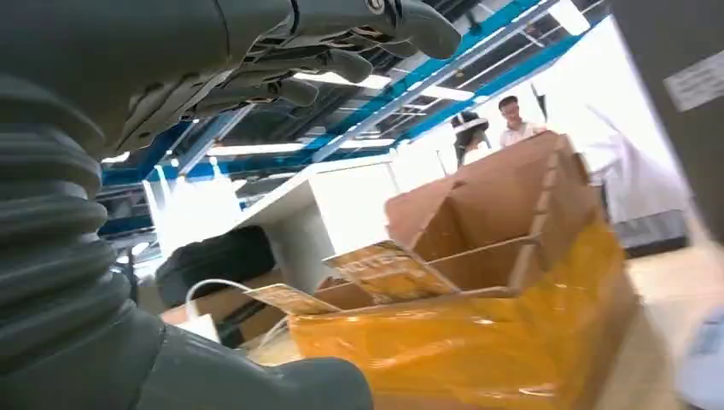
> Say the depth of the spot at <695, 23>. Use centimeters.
23.8 cm
